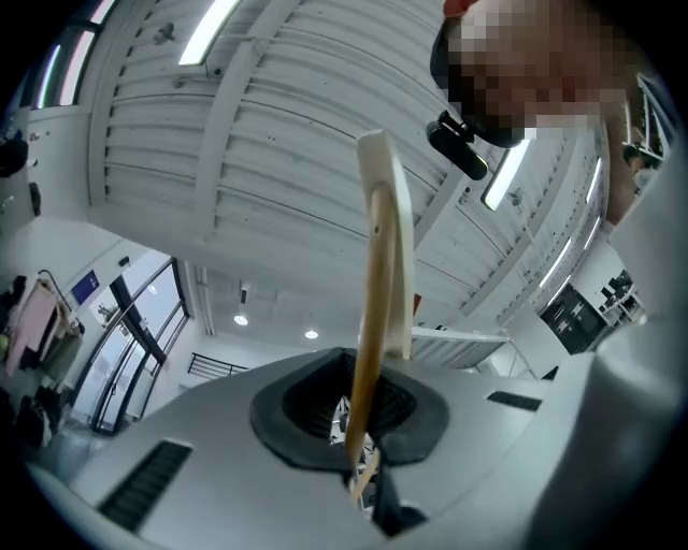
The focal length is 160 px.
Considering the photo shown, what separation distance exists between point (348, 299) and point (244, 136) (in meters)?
1.778

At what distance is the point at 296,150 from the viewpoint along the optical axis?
1.051 m

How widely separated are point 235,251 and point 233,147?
2.881ft

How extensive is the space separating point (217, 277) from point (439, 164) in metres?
5.094

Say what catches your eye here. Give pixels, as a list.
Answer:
- hanger (378, 270)

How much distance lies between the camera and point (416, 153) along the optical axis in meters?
1.136

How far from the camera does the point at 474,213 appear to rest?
1.513 m

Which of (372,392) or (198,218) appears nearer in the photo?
(372,392)

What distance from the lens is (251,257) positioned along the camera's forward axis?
1.326 m

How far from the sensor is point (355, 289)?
172.3cm

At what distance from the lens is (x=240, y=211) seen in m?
1.245

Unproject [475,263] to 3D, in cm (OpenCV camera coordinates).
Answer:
(196.6, -14.1, 200.3)

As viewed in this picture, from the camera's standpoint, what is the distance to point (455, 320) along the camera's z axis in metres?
2.580

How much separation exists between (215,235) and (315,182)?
107.2 cm

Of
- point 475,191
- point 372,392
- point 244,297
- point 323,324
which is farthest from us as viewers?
point 323,324

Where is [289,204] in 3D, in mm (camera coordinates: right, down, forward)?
(-454, -589, 1290)

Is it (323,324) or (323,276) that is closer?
(323,276)

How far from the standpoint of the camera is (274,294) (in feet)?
13.927
